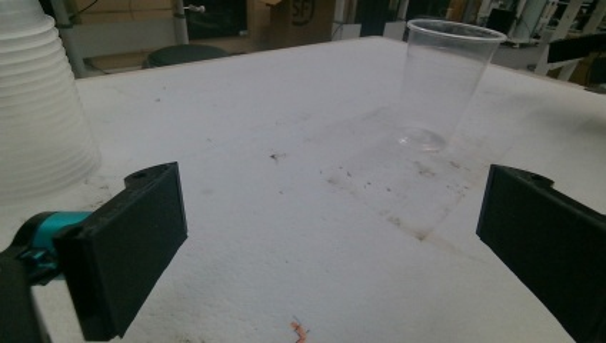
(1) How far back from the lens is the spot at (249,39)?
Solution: 2737 mm
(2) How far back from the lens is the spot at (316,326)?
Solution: 131 mm
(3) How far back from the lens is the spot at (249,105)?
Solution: 317 mm
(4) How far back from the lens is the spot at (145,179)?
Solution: 79 mm
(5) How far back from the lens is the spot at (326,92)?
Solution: 366 mm
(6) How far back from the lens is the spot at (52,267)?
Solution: 65 mm
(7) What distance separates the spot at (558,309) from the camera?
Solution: 70 mm
